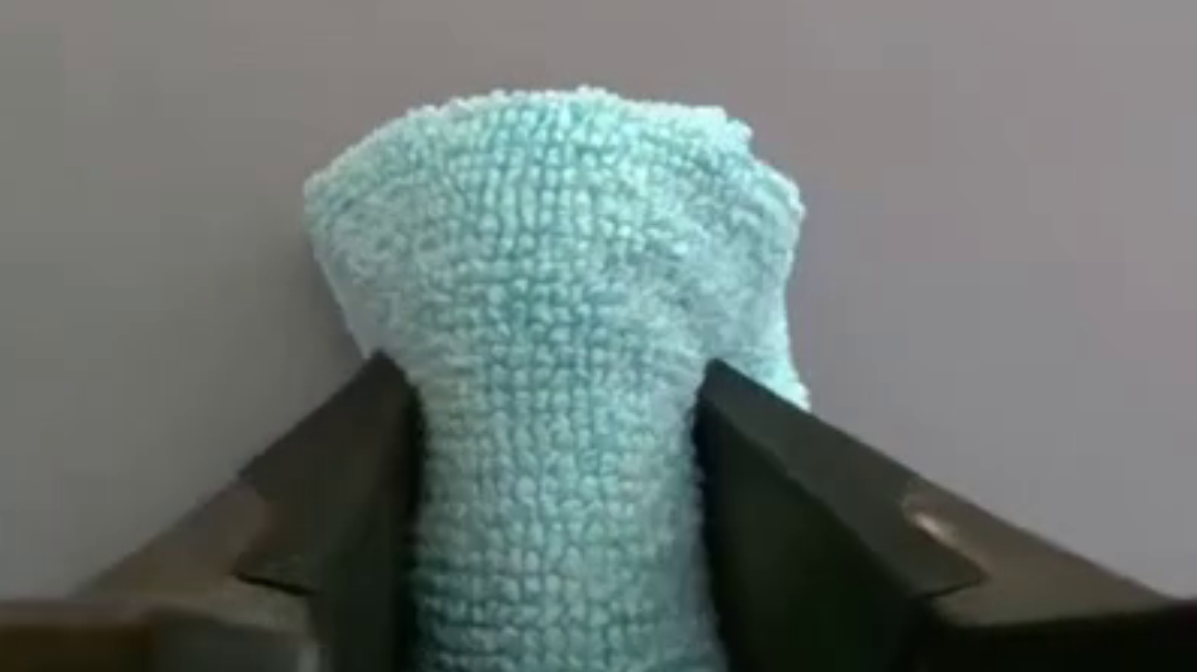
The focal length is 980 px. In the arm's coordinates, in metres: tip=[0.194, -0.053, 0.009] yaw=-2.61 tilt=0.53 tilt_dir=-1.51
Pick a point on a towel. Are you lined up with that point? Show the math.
Towel: at (562, 393)
Going straight down, the gripper lands at: (548, 405)
Gap right in the image ≈ -0.006 m
Gap up in the image ≈ 0.002 m
Image right, in the arm's axes = (cos(yaw), sin(yaw)) = (cos(-2.61), sin(-2.61)) = (-0.862, -0.507)
Image up, in the arm's axes = (-sin(yaw), cos(yaw)) = (0.507, -0.862)
Move = gap right × image right + gap up × image up = -0.006 × (-0.862, -0.507) + 0.002 × (0.507, -0.862) = (0.006, 0.001) m
Goal = tip + move = (0.194, -0.053) + (0.006, 0.001) = (0.200, -0.052) m
Length of the move = √(0.006² + 0.001²) = 0.006 m
Lined up (within 0.02 m)? 0.006 < 0.02, so yes
